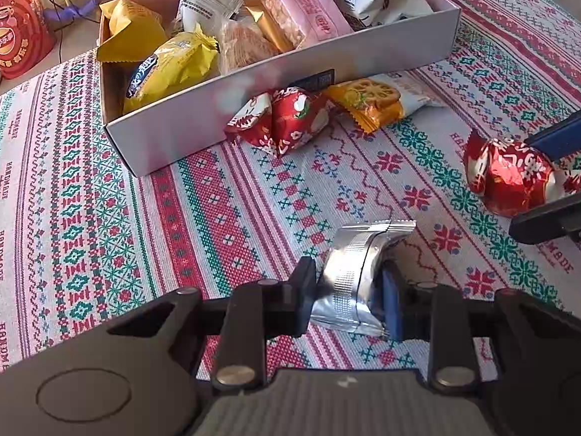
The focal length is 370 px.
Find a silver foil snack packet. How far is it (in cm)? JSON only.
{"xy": [343, 301], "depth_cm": 13.7}
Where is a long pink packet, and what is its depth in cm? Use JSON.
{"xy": [296, 0], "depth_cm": 23.0}
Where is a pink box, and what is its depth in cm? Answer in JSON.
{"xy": [181, 124], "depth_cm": 19.4}
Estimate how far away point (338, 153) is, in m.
0.214
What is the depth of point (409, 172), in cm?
20.6
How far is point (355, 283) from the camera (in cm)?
13.8
